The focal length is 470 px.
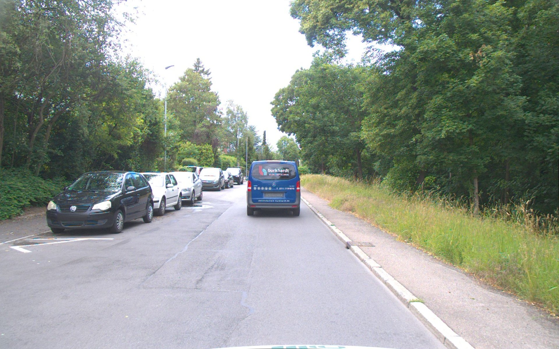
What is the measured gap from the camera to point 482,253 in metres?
7.12

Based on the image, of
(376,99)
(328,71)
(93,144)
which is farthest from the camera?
(328,71)

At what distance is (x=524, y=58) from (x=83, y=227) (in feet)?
56.2

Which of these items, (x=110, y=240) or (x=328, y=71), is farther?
(x=328, y=71)

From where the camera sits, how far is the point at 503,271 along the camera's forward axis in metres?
6.24

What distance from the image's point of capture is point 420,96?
1815 cm

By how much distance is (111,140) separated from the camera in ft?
64.9

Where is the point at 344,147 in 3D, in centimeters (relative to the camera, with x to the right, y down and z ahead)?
(447, -170, 3472)

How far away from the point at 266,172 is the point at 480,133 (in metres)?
7.74

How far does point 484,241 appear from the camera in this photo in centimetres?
745

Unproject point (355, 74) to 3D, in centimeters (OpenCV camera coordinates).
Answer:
(530, -690, 3506)

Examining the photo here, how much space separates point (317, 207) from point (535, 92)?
963 cm

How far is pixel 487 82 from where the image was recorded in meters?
15.1

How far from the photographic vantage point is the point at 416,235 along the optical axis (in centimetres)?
1017

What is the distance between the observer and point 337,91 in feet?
118

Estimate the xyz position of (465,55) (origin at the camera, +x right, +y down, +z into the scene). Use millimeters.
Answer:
(5975, -3631, 15443)

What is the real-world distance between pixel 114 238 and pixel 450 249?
704 cm

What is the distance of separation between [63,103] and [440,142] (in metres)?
14.0

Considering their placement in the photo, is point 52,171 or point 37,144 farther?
point 52,171

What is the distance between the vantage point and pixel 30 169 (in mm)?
14899

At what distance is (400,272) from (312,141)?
93.4 ft

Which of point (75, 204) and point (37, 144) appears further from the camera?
point (37, 144)

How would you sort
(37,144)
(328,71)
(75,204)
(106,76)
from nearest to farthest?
(75,204)
(37,144)
(106,76)
(328,71)
